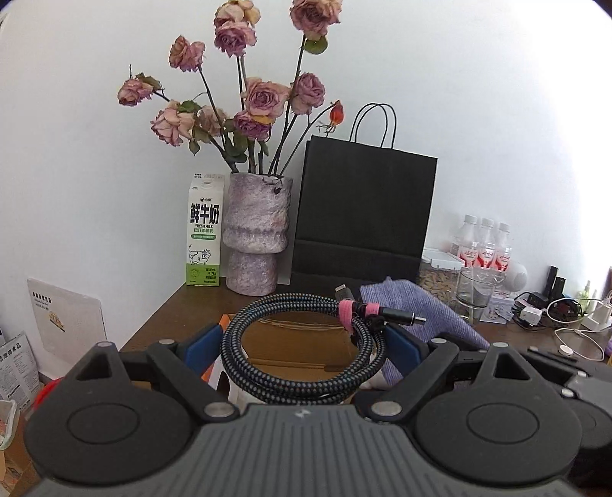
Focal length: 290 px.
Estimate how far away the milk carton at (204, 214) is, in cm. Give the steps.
Physical span ≈ 23.5 cm
Edges: (201, 286), (207, 173)
Span in pixels = √((207 - 201)² + (286 - 173)²) = 113 px
Distance = focal length × physical span / span in pixels = 290 × 23.5 / 113 = 60.3 cm
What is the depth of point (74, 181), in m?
0.611
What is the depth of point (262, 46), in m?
0.526
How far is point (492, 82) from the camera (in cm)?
53.1
